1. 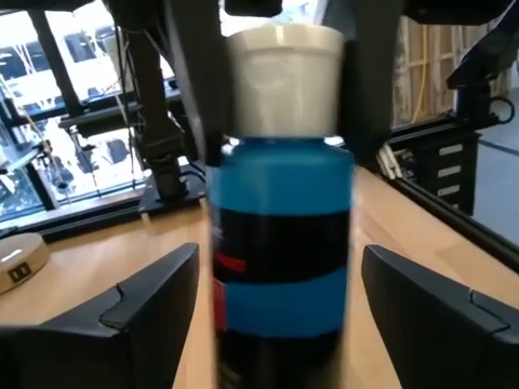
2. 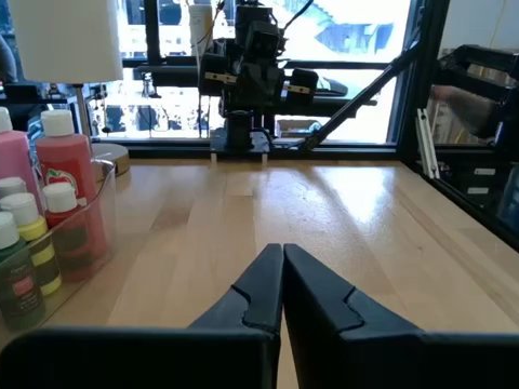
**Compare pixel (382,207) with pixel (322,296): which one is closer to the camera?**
pixel (322,296)

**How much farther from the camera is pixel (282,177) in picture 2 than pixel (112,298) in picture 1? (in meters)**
0.593 m

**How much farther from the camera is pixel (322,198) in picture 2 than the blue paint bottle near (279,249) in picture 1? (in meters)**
0.504 m

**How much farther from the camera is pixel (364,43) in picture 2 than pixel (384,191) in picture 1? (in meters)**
2.850 m

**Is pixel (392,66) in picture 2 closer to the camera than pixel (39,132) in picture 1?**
yep

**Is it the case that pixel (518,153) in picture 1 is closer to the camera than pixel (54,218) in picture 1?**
nope

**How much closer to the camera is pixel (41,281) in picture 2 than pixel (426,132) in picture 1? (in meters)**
0.375 m

